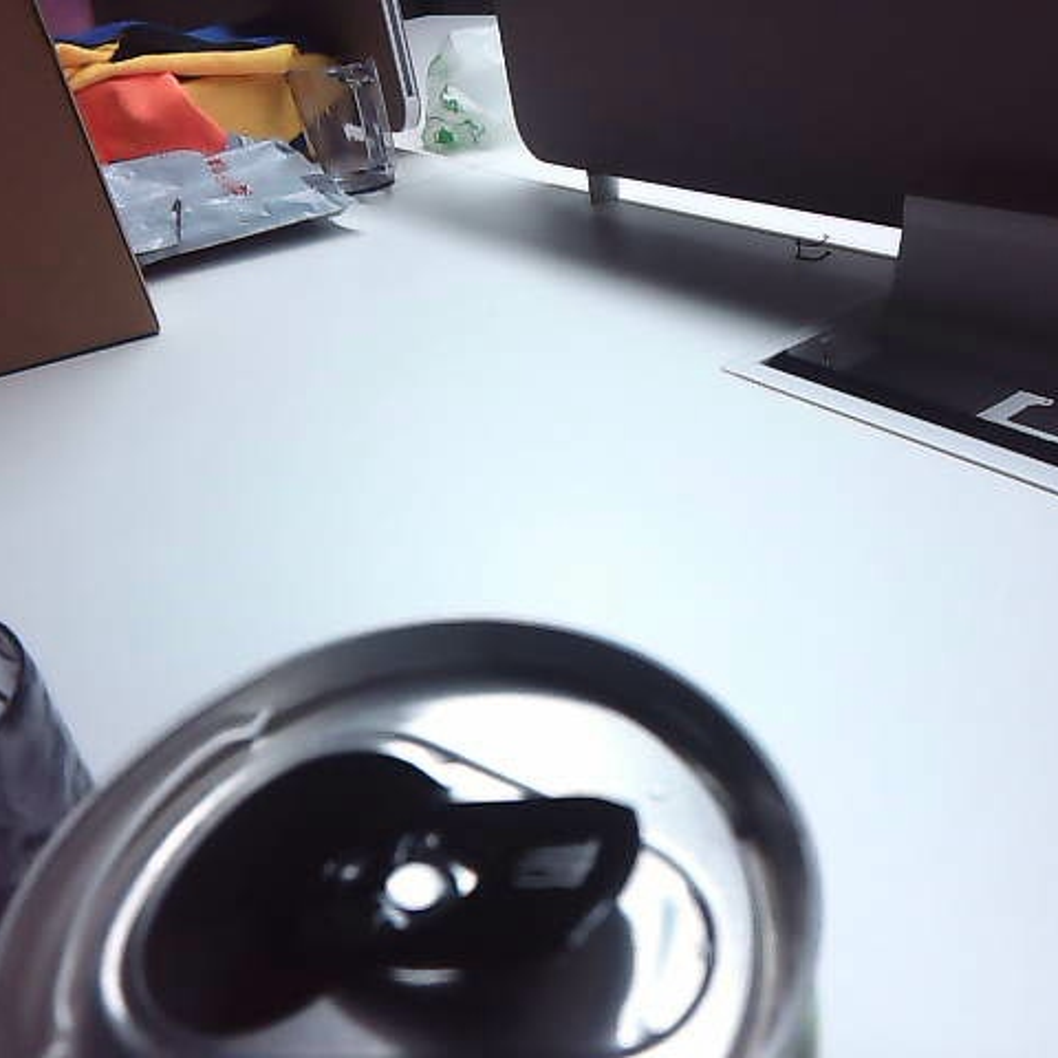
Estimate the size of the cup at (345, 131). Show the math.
True size ≈ 10.6 cm
Edges: (330, 68), (360, 192)
Size in pixels = √((360 - 330)² + (192 - 68)²) = 128 px
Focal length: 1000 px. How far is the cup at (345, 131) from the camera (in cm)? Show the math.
Distance = focal length · true size / size in pixels = 1000 · 10.6 / 128 = 82.8 cm
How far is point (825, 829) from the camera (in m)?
0.242
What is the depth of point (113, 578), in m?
0.391
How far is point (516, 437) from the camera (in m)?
0.444
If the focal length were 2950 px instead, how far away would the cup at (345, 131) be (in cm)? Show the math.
Distance = focal length · true size / size in pixels = 2950 · 10.6 / 128 = 244.3 cm
